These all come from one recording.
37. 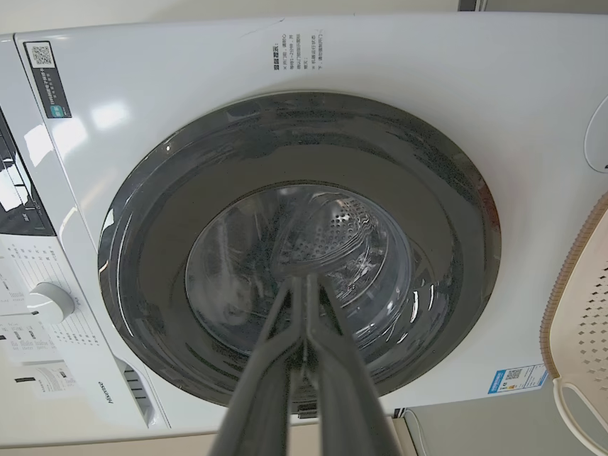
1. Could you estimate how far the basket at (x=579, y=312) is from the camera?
About 463 mm.
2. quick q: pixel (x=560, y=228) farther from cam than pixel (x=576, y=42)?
Yes.
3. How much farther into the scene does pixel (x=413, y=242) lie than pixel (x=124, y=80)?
Estimated 92 mm.
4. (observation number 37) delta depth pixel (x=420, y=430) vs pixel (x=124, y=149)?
Estimated 1030 mm.
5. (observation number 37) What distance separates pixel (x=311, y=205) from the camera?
About 465 mm from the camera.
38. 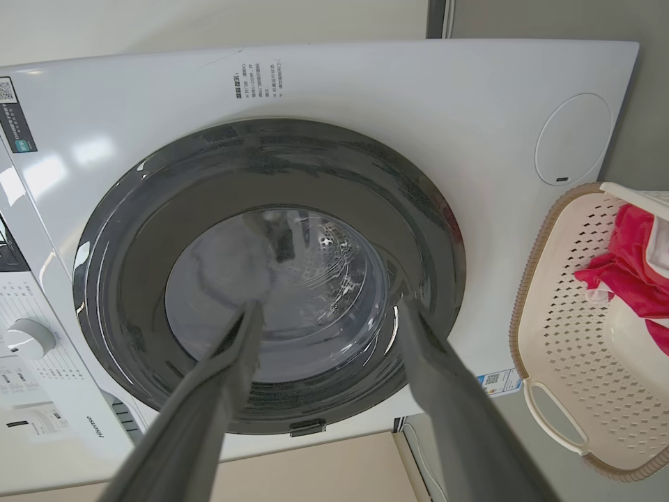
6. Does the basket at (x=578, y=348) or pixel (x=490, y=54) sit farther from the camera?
The basket at (x=578, y=348) is further.
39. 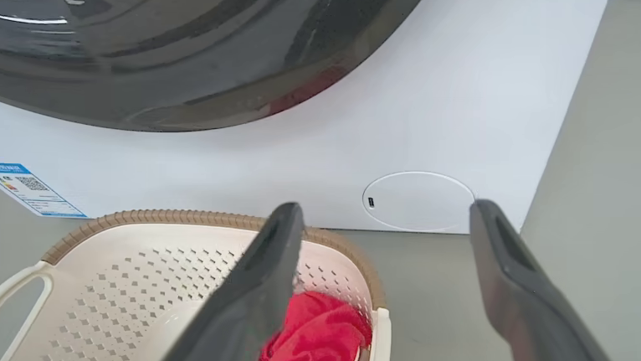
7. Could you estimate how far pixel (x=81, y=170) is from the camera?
It's roughly 478 mm from the lens.
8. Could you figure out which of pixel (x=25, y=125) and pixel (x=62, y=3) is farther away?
Pixel (x=25, y=125), I'd say.
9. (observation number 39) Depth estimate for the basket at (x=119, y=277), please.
It's 414 mm away.
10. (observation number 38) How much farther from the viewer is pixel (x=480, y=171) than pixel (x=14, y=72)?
Around 134 mm deeper.
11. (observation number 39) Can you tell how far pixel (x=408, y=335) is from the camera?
Its depth is about 408 mm.
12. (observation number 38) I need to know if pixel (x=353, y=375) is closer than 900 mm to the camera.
Yes.
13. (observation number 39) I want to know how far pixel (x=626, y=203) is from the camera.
Close to 422 mm.
